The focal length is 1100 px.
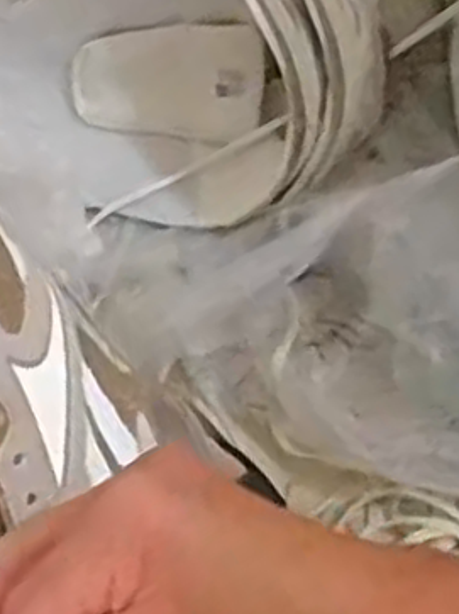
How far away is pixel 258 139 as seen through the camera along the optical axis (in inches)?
29.09

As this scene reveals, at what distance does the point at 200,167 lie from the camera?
75.8 centimetres

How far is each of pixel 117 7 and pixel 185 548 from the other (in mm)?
528

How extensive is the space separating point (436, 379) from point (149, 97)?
0.887 feet

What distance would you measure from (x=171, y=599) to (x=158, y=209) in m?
0.52

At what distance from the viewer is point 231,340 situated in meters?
0.74

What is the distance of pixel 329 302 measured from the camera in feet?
2.45

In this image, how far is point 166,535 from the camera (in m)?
0.27

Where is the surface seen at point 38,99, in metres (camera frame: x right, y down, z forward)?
(-0.134, -0.144, 0.749)

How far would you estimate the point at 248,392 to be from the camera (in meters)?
0.74

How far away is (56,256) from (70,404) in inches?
13.54

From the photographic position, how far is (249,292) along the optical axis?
2.429 feet

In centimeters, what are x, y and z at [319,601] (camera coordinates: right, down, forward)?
(2.1, 7.0, 27.5)

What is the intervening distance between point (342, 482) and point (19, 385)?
433 millimetres

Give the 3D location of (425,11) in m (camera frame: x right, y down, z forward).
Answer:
(0.146, -0.219, 0.804)

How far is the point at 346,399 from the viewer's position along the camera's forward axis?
2.369 ft

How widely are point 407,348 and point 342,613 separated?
0.43m

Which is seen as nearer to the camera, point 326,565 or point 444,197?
point 326,565

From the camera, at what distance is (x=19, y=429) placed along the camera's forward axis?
0.33 metres
